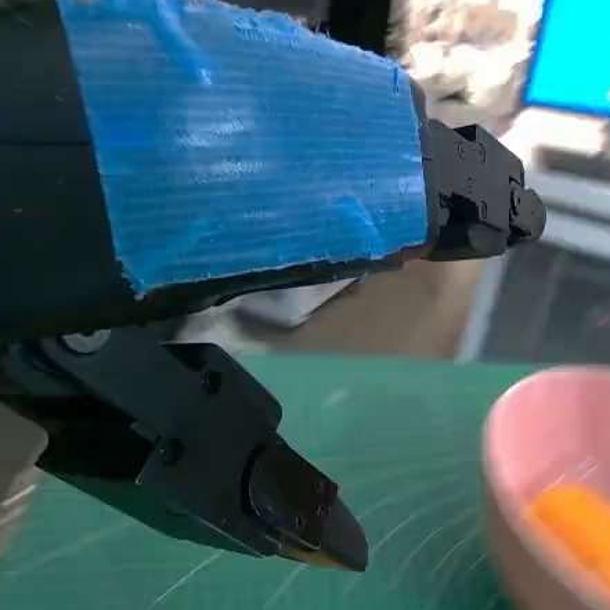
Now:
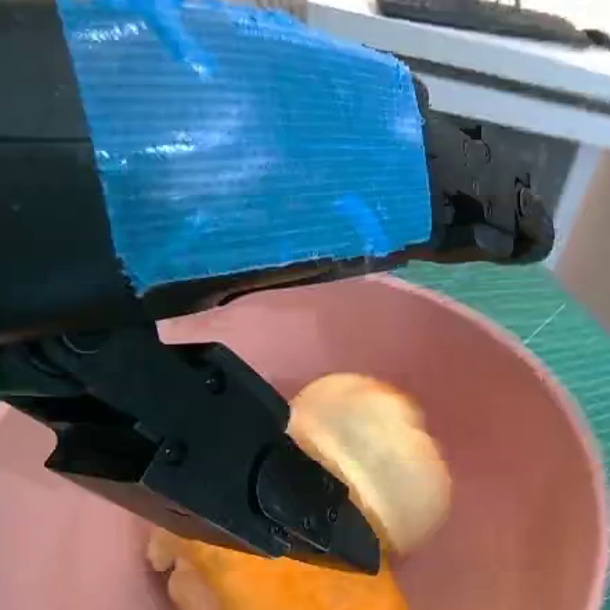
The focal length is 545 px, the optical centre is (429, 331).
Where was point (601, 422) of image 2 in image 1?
out of view
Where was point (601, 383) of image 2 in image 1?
out of view
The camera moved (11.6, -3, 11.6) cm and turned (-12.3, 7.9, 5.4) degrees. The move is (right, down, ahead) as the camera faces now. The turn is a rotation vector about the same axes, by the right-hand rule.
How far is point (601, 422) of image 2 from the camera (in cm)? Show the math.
Same point in image 1: out of view, so can't triangulate
Depth ≈ 34.5 cm
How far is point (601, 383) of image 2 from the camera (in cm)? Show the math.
Same point in image 1: out of view, so can't triangulate
Depth ≈ 37.7 cm
